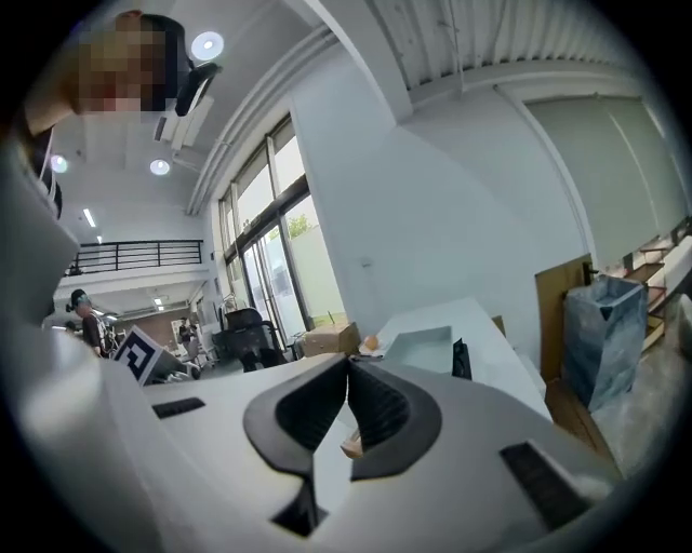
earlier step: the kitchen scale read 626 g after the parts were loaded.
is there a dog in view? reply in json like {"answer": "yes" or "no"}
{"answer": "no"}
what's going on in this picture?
a gripper with dark ridged jaws is in the foreground of a white, high-ceilinged workspace, with a table, a cardboard box, an office chair and a person in the background.
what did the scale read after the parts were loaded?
626 g
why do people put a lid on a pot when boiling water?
it traps the heat so the water boils faster.
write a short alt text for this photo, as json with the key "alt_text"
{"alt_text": "fisheye view past a black-tipped gripper into a bright white room with tall windows and a balcony railing"}
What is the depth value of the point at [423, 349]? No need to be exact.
~40 centimeters.
